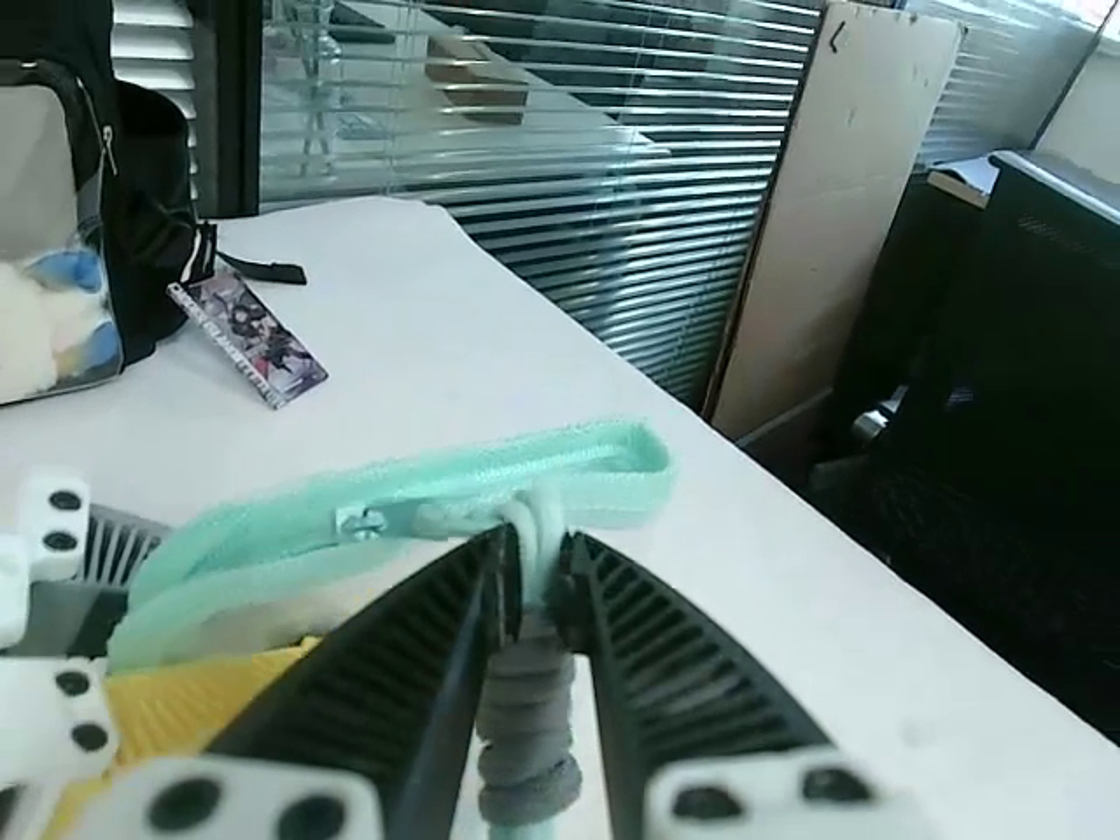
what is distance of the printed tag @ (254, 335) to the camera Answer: 49.3 centimetres
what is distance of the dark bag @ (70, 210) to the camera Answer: 39.5 centimetres
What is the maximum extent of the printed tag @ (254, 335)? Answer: 9.1 centimetres
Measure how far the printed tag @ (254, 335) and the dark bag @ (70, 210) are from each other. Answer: 12.2 centimetres
